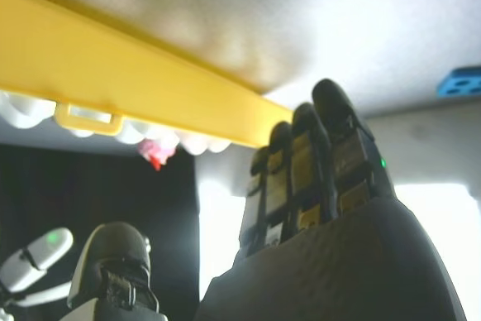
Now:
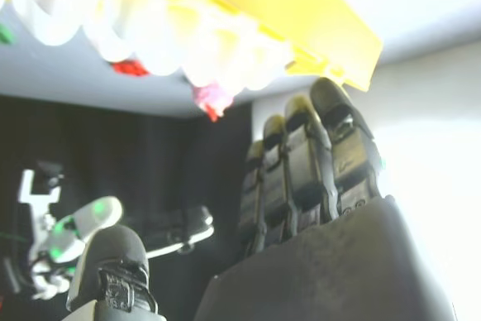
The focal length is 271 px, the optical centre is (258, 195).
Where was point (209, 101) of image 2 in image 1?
[153, 152]
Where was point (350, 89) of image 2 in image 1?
hidden
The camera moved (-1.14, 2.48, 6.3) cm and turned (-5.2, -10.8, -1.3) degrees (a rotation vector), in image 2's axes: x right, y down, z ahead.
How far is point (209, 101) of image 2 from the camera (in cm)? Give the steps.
In image 1: (153, 152)
Lens distortion: small
With the camera's turn undone = (153, 152) rotated by (5.2, 10.8, 1.3) degrees = (208, 127)
Shift in y = 127 - 101 = 26 px
Pixels from centre = 127 - 195 = -68 px
Depth = (focal length * move down - pixels from centre * move ahead) / shift = (271 * 2.48 - (-68) * 6.3) / 26 = (672.08 - (-428.4)) / 26 = 1100.48 / 26 = 42.3 cm
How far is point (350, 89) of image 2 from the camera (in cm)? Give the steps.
In image 1: hidden, so can't triangulate
Depth by eye: about 41.4 cm
